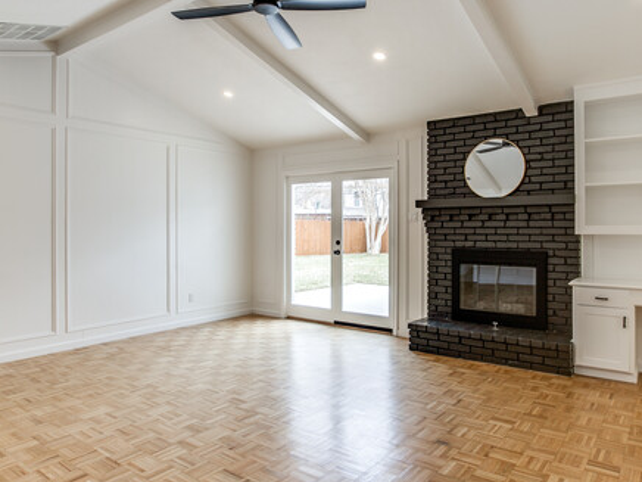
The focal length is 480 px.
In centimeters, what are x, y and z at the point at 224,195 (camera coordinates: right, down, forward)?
(-133, -64, 672)

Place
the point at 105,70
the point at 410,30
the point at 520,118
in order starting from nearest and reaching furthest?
the point at 410,30 → the point at 520,118 → the point at 105,70

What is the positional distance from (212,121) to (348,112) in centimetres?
202

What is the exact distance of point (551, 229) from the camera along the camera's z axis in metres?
4.37

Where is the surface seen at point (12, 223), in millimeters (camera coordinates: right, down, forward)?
(-2907, -175, 4702)

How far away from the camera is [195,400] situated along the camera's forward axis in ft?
11.8

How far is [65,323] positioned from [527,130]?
16.5 ft

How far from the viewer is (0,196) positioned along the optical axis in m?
4.62

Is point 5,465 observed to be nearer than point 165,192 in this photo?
Yes

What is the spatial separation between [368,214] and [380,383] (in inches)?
98.9

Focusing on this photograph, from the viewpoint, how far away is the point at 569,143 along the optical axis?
13.9 feet

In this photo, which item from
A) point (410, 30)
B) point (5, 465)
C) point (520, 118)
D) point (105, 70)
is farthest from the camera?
point (105, 70)

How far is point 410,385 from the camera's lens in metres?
3.80

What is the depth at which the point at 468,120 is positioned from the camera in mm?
4843

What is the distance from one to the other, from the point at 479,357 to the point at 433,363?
44 cm

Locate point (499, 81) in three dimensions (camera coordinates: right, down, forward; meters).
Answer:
(1.60, -1.42, 4.13)

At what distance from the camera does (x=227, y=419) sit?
3238 mm

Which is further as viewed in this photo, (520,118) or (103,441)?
(520,118)

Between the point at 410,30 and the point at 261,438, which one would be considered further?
the point at 410,30

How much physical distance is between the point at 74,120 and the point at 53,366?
2.47 m

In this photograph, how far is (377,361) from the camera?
4.51 m

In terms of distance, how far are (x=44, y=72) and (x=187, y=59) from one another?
1404 mm

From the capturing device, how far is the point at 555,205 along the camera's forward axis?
14.1ft
